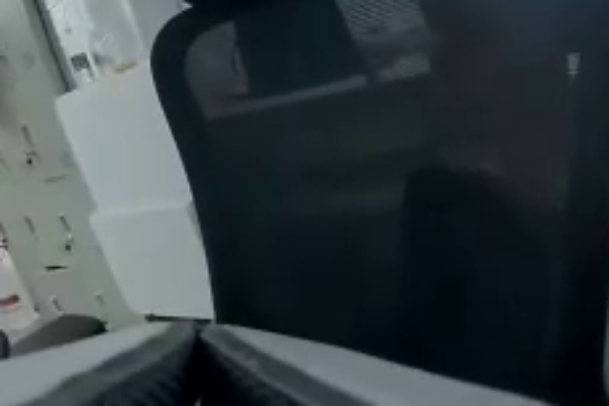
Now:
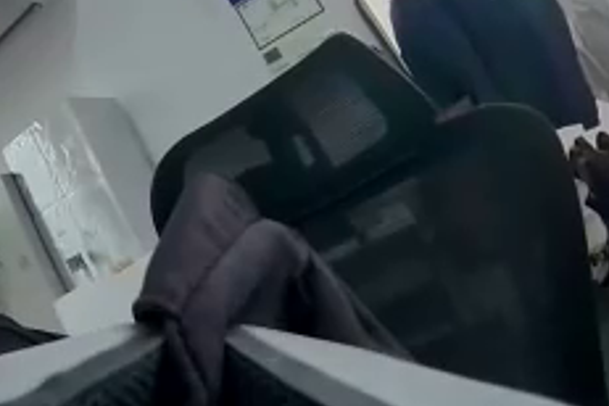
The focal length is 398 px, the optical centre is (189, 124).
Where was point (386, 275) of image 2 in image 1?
[405, 49]
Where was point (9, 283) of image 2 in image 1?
[12, 79]
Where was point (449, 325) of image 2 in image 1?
[463, 116]
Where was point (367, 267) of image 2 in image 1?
[386, 38]
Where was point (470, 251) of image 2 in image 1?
[503, 38]
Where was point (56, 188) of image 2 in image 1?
out of view
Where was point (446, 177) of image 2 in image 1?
out of view
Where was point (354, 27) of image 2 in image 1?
out of view
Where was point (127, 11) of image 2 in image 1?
out of view
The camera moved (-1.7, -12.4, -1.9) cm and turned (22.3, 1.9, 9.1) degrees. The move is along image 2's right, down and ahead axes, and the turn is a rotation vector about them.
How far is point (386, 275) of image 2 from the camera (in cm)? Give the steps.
In image 1: (405, 49)
Lens distortion: too large to triangulate
Depth by eye ≈ 38.8 cm
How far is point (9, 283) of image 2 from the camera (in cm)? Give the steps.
In image 1: (12, 79)
Lens distortion: too large to triangulate
Depth by eye ≈ 157.2 cm
